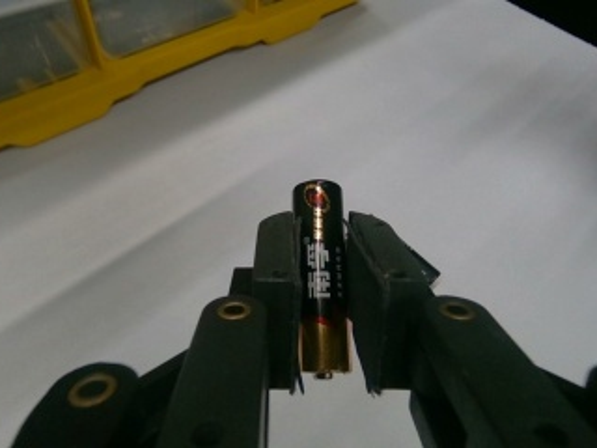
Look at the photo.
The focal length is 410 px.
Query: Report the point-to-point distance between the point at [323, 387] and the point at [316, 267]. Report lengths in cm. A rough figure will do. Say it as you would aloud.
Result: twelve centimetres
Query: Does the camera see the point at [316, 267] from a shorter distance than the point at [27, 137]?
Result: yes
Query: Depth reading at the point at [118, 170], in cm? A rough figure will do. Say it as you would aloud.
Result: twenty-three centimetres
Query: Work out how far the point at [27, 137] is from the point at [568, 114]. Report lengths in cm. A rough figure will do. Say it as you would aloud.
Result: thirty-eight centimetres
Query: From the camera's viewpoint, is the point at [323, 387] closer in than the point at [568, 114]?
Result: yes
